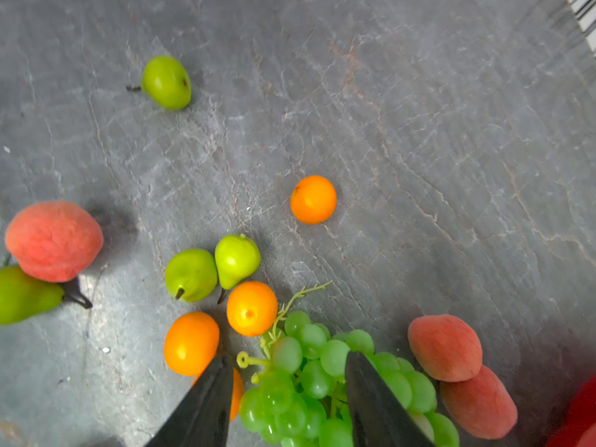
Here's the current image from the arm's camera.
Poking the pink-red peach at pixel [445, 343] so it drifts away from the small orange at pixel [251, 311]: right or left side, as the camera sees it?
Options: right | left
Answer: left
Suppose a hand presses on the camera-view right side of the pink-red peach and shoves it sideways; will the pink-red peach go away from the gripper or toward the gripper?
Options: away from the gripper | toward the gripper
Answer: toward the gripper
